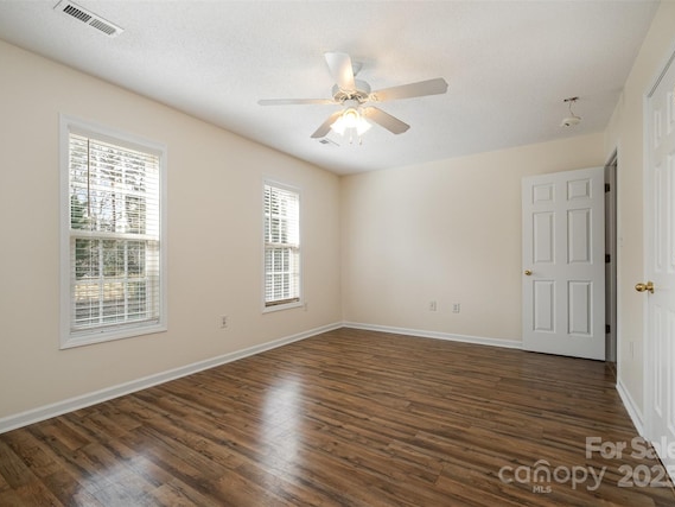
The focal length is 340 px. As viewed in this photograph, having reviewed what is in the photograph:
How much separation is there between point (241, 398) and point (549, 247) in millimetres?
3893

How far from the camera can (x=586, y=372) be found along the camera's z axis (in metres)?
3.54

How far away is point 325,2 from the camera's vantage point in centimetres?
196

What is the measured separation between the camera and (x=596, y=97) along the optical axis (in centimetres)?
320

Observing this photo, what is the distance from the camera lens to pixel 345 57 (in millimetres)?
2073

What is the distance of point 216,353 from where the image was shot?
3751 mm

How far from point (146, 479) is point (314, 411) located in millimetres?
1176

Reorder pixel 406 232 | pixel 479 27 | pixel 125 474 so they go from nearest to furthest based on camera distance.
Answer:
pixel 125 474 < pixel 479 27 < pixel 406 232

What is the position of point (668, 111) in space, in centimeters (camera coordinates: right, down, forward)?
(178, -76, 188)

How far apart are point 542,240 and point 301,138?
3222 millimetres

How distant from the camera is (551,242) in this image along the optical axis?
4.23 meters

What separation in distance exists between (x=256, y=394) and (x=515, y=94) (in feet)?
11.5

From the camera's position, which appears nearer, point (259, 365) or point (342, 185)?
point (259, 365)

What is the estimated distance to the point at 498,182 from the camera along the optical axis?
4.70 m

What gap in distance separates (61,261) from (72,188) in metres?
0.59

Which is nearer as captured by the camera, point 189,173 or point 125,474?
point 125,474

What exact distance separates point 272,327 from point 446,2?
12.6 ft

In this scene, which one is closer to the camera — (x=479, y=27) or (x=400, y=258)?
(x=479, y=27)

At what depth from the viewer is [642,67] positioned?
2383mm

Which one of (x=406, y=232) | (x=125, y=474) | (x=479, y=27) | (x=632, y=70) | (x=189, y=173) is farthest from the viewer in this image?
(x=406, y=232)

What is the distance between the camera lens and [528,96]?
315 centimetres

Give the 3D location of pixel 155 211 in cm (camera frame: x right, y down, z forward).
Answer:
(-174, -40, 322)

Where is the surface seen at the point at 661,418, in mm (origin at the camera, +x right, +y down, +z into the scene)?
(1846, 943, 2001)
